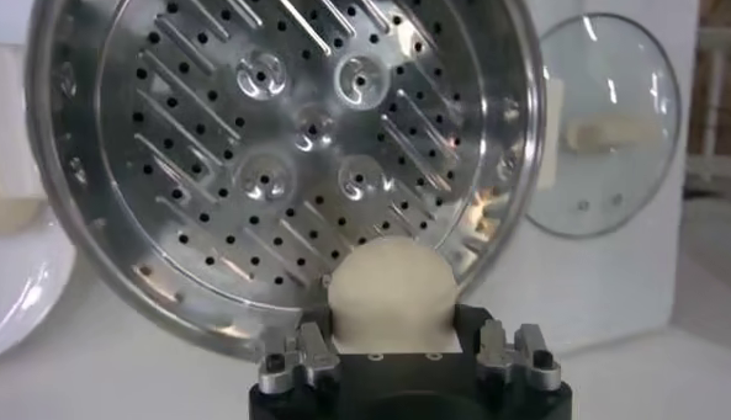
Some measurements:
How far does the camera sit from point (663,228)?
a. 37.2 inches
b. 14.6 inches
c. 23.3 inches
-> c
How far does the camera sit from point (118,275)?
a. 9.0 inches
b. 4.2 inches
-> a
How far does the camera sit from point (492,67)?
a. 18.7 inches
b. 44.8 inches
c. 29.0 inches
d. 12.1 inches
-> d
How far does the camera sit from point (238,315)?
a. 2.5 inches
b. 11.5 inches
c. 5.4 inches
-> b
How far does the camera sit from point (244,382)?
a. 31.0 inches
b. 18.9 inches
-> b
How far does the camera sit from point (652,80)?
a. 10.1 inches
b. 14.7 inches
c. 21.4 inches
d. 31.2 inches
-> c
